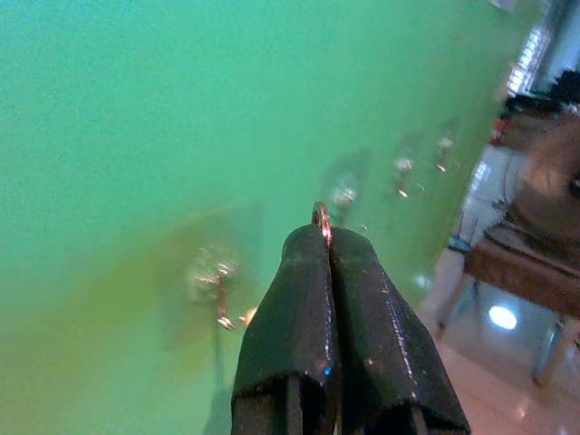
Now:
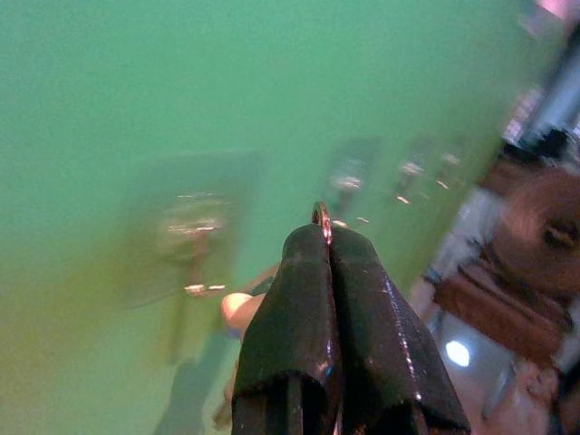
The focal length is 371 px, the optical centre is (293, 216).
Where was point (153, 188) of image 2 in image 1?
[173, 253]
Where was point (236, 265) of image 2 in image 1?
[256, 293]
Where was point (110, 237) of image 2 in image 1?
[146, 300]
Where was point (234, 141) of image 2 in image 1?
[233, 197]
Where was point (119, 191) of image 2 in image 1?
[146, 264]
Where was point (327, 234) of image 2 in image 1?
on the gripper
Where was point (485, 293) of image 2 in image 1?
[516, 255]
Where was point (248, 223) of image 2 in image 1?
[260, 257]
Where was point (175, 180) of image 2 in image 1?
[190, 242]
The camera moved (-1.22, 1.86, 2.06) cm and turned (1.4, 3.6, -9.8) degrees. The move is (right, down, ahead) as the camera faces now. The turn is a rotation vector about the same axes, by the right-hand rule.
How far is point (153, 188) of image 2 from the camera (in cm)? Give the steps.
Same point in image 1: (173, 253)
Lens distortion: small
With the camera's turn undone = (173, 253) rotated by (-1.4, -3.6, 9.8) degrees = (141, 240)
Parallax in y = 240 - 188 = 52 px
Pixels from centre = 240 - 216 = 24 px
Depth = (focal length * move down - pixels from centre * move ahead) / parallax = (371 * 1.86 - 24 * 2.06) / 52 = (690.06 - 49.44) / 52 = 640.62 / 52 = 12.3 cm
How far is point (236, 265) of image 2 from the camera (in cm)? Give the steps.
Same point in image 1: (256, 293)
Lens distortion: small
With the camera's turn undone = (256, 293) rotated by (-1.4, -3.6, 9.8) degrees = (219, 294)
Parallax in y = 294 - 265 = 29 px
Pixels from centre = 294 - 216 = 78 px
Depth = (focal length * move down - pixels from centre * move ahead) / parallax = (371 * 1.86 - 78 * 2.06) / 29 = (690.06 - 160.68) / 29 = 529.38 / 29 = 18.3 cm
